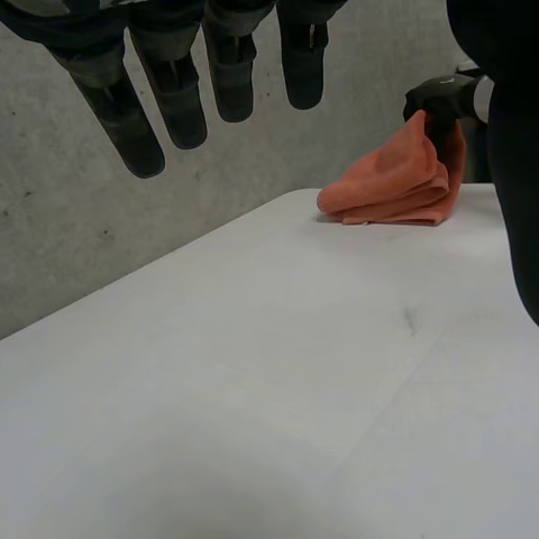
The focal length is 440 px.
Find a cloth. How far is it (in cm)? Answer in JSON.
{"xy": [387, 186], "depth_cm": 60.9}
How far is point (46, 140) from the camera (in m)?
0.61
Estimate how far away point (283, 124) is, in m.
0.96
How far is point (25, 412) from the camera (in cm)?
41.3
